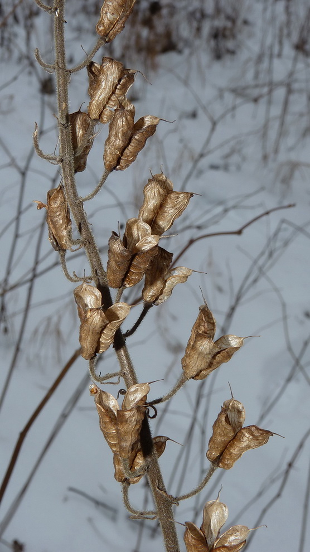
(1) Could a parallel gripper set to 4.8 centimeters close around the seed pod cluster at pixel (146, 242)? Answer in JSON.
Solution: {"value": true}
